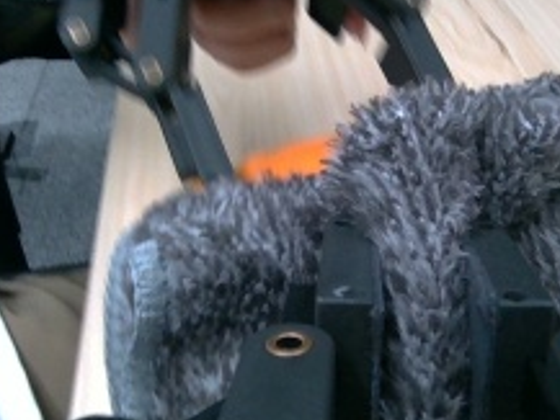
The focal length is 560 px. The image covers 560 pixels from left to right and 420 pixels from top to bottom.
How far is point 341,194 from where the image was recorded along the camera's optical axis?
88 mm

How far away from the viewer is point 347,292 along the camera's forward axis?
0.233ft

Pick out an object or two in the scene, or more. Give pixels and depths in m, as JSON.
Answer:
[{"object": "grey furry cloth", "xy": [427, 225], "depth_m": 0.081}]

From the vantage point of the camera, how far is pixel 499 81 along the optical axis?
13.87 inches

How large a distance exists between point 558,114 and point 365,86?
0.293m

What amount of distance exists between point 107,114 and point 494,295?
154.9cm

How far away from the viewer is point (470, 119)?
3.24 inches

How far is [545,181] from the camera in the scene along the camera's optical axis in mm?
82

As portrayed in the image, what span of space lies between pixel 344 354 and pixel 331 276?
0.034 ft

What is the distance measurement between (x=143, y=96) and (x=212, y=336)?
0.089m

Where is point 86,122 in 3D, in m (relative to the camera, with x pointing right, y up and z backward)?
(-0.486, 0.224, -1.508)

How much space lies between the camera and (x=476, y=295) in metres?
0.075

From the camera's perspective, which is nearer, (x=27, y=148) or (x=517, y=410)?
(x=517, y=410)

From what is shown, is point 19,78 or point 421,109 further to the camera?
point 19,78

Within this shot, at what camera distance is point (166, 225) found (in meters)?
0.092

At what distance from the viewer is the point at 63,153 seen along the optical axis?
1.428m

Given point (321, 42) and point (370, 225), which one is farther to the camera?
point (321, 42)

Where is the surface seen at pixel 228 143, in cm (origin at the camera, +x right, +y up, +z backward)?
(-2.9, 3.9, -33.7)
